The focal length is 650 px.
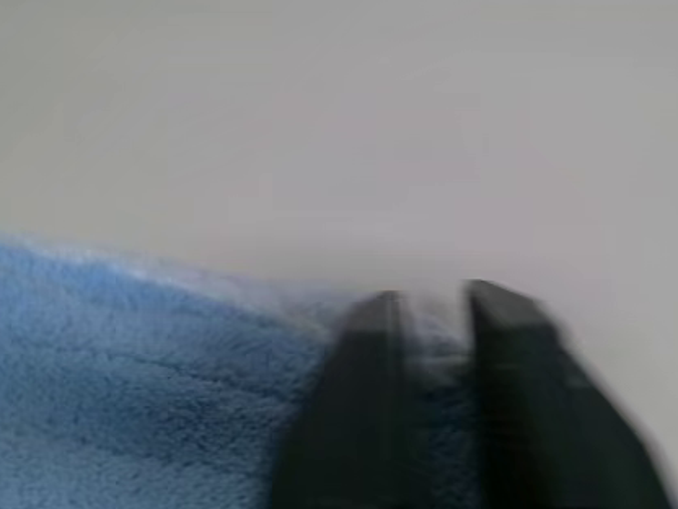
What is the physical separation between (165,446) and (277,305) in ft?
0.09

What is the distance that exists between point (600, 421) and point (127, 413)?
0.06 metres

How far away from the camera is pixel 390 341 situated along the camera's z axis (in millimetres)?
77

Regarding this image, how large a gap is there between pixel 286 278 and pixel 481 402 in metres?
0.04

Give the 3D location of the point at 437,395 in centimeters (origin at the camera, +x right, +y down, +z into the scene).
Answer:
(1.4, 2.0, 9.0)

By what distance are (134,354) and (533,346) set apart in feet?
0.19

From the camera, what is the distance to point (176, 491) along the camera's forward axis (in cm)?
8.6

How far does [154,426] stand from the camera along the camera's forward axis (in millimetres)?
91

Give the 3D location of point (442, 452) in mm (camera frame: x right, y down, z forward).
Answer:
(14, 27, 86)

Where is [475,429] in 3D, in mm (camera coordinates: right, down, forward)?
(18, 23, 84)

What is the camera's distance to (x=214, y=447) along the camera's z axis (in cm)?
8.9

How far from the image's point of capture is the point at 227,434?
0.09 metres

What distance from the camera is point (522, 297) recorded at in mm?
84

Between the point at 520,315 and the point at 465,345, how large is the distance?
0.01 m

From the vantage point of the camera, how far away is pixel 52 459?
0.09 meters

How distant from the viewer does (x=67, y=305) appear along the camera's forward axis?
0.10 meters

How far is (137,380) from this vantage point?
0.313 ft

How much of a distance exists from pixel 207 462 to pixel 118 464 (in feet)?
0.04
